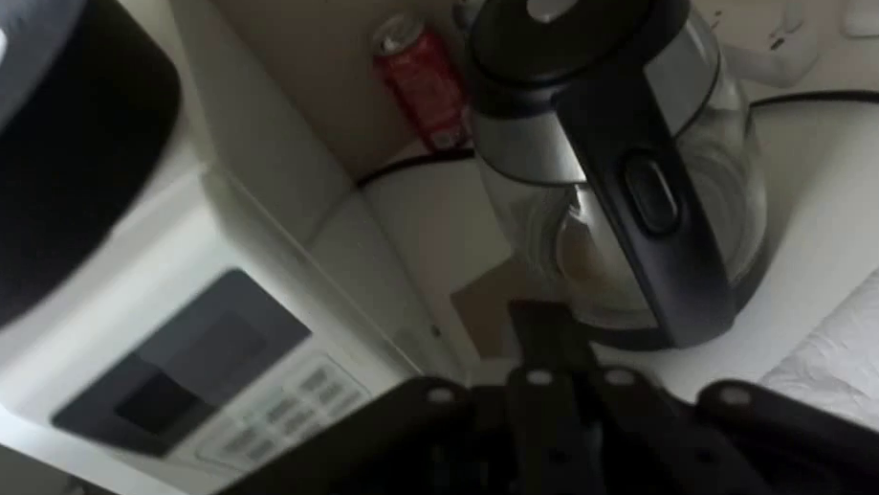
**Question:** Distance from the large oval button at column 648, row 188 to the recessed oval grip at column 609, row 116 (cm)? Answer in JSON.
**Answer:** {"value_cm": 3.5}

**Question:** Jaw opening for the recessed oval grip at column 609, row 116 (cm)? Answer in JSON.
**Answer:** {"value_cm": 3.7}

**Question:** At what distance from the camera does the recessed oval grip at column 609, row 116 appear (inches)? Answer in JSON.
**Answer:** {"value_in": 11.6}

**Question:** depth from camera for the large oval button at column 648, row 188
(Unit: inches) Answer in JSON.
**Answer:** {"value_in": 11.8}

